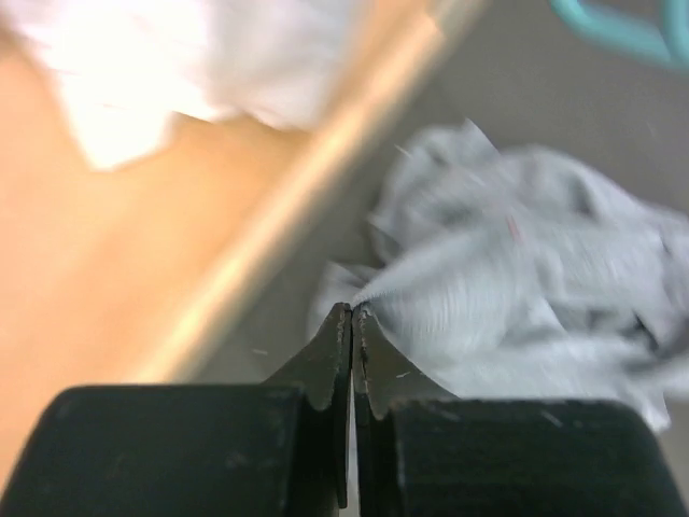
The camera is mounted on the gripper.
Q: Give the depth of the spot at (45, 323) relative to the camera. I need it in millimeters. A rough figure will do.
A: In camera coordinates, the spot at (45, 323) has a depth of 237 millimeters.
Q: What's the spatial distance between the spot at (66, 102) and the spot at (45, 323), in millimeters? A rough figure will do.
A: As the crow flies, the spot at (66, 102) to the spot at (45, 323) is 130 millimeters.
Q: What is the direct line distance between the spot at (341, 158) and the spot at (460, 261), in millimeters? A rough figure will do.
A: Going straight from the spot at (341, 158) to the spot at (460, 261) covers 83 millimeters.
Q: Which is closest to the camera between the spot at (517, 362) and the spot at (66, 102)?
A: Comparing how far the spot at (517, 362) and the spot at (66, 102) are from the camera, the nearer is the spot at (517, 362).
